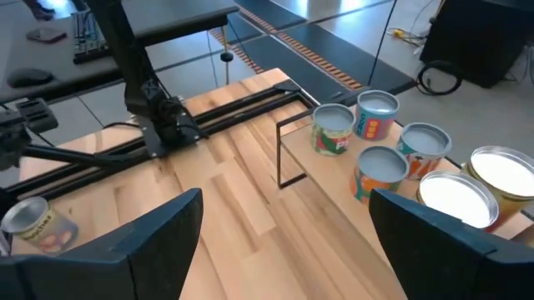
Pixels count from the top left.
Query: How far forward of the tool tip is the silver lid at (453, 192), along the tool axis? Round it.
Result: ~0.14 m
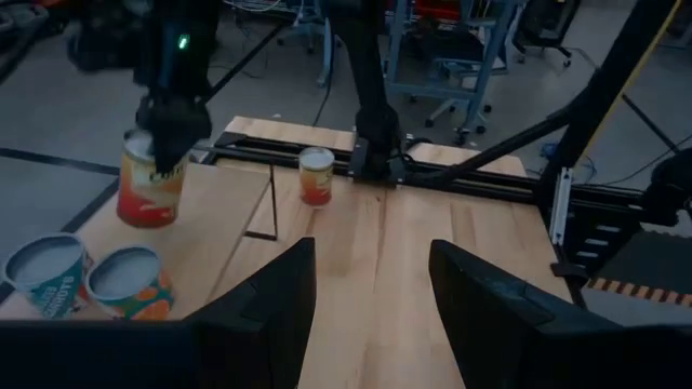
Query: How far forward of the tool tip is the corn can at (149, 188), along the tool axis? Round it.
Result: ~0.26 m
